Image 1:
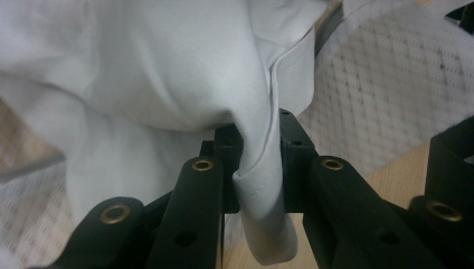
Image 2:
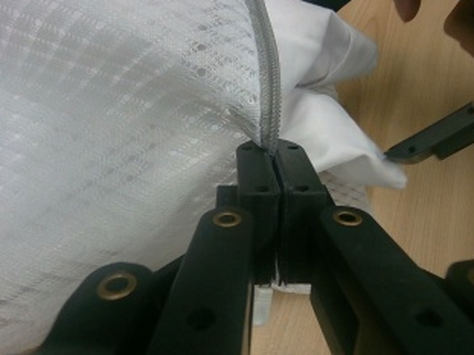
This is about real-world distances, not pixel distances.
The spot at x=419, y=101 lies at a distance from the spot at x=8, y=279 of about 0.30 metres.
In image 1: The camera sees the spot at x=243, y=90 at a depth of 0.08 metres.
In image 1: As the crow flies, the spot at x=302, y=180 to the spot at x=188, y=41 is 0.06 metres.
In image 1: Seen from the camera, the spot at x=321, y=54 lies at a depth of 0.14 metres.
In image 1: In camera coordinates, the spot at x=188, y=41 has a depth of 0.08 metres.
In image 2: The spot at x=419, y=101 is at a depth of 0.26 metres.
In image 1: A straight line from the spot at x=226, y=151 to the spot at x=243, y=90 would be 0.02 metres long.
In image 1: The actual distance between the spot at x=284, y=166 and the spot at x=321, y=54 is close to 0.09 metres.
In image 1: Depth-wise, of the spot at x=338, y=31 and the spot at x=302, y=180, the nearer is the spot at x=302, y=180.
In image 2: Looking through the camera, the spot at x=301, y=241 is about 0.08 metres away.
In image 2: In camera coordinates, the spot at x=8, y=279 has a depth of 0.15 metres.
